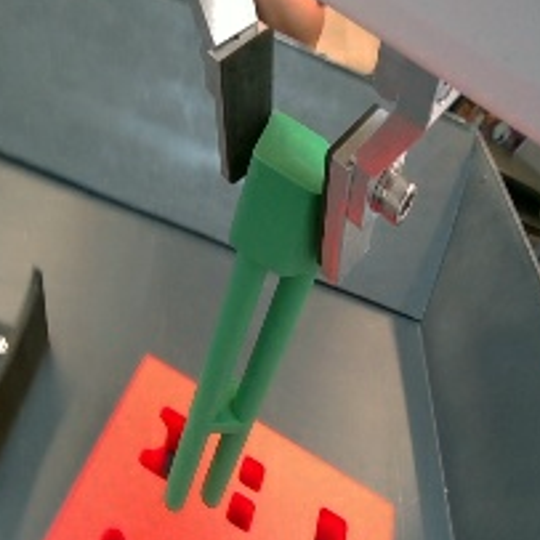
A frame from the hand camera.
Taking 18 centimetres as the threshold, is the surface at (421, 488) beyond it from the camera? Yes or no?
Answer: Yes
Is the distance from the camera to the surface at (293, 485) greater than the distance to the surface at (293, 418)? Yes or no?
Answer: No
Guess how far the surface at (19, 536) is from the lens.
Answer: 30 centimetres
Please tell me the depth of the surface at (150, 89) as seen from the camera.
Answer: 51 centimetres
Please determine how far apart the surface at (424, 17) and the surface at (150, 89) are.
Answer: 50 centimetres
